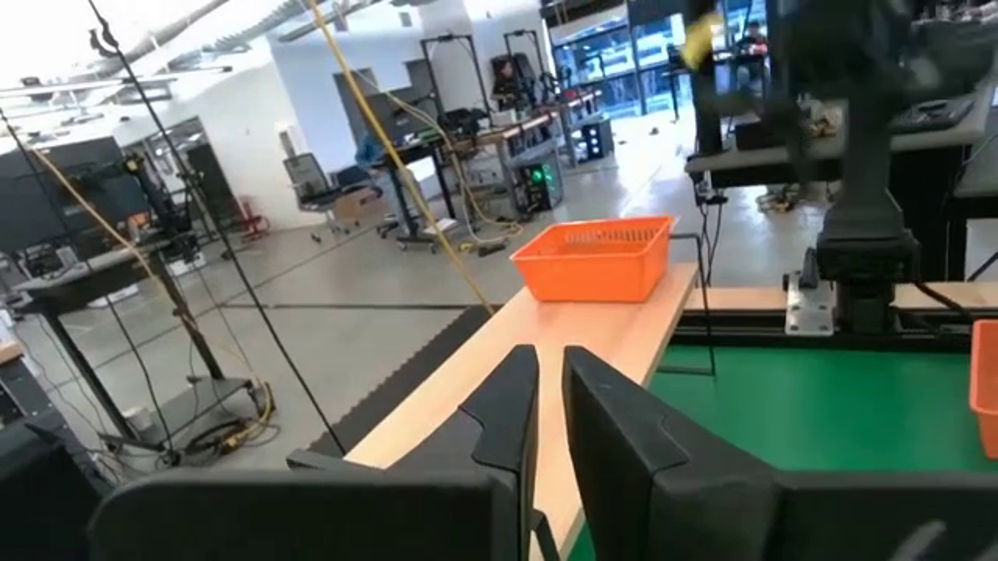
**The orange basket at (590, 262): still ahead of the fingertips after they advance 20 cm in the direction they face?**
yes

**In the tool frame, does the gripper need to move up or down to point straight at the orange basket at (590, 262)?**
down

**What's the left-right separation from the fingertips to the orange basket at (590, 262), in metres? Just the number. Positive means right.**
+0.076

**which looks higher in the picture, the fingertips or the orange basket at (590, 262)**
the orange basket at (590, 262)

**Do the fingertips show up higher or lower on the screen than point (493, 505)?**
higher

